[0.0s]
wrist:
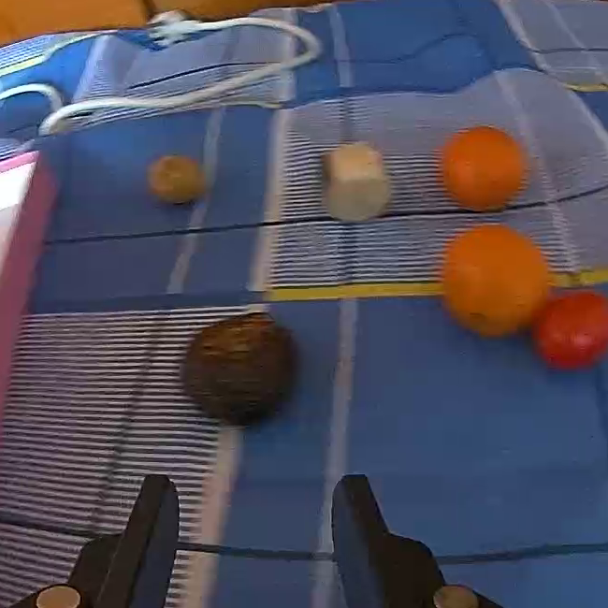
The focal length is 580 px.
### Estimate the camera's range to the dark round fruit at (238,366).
19.1 cm.

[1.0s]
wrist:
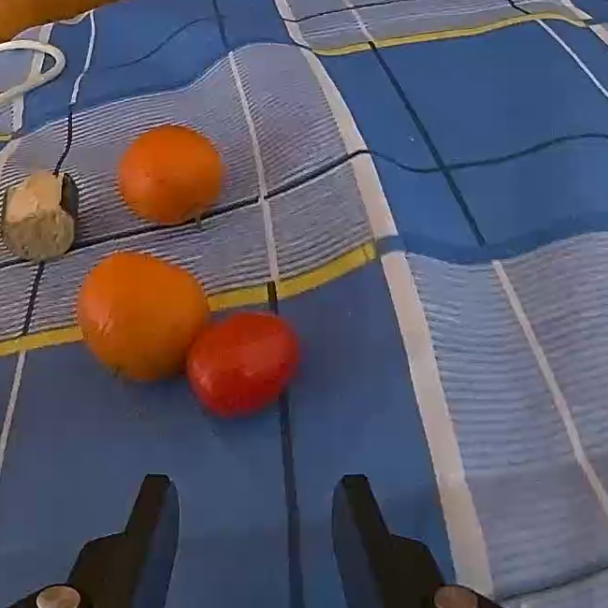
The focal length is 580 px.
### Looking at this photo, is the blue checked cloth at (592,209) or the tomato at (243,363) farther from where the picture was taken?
The blue checked cloth.

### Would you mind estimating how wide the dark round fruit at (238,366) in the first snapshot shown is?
4.1 cm.

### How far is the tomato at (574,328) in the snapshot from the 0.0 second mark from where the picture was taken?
16.8 cm.

